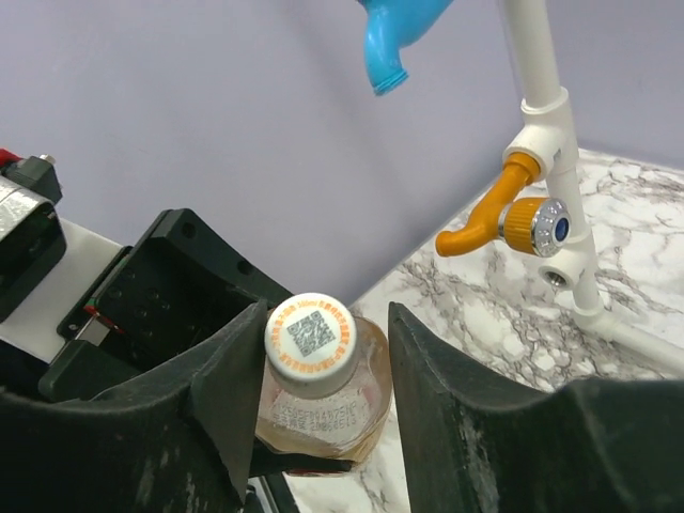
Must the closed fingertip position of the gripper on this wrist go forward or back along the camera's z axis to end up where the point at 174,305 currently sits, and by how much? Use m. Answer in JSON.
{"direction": "forward", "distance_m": 0.034}

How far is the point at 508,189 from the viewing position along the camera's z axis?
0.31 metres

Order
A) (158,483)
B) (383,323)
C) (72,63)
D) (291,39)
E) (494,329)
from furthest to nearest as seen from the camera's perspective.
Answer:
(383,323) → (494,329) → (291,39) → (72,63) → (158,483)

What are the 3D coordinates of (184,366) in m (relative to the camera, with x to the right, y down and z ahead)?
(-0.035, 0.023, 0.092)

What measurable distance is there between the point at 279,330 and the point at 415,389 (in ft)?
0.22

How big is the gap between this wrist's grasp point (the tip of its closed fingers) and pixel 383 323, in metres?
0.53

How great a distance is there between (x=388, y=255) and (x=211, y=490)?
693mm

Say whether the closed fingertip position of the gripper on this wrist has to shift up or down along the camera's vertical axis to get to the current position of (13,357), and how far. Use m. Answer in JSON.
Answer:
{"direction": "down", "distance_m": 0.021}

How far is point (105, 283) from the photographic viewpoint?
16.9cm

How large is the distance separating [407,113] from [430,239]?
0.22 meters

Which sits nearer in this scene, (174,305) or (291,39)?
(174,305)

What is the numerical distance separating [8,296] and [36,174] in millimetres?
48

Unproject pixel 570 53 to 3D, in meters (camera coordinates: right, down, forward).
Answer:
(0.338, -0.309, 0.622)

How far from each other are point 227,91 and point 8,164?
0.41 m

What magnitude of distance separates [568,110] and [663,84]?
362mm

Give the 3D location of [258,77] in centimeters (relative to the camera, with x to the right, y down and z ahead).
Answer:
(-11.0, -23.0, 52.7)

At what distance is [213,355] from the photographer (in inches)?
3.85

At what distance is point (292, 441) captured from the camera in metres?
0.16

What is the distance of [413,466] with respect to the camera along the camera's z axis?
0.312 feet

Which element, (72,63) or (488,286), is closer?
(72,63)

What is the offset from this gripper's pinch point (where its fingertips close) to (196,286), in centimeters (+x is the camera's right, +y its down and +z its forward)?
(-6.3, -0.7, 4.4)

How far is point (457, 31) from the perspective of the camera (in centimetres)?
64.1

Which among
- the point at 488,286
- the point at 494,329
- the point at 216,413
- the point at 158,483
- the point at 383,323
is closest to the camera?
the point at 158,483

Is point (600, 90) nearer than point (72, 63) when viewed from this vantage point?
No

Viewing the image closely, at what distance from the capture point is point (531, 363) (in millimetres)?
520

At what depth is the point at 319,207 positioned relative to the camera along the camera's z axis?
65.2 centimetres

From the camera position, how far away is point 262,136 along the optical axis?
0.56 metres
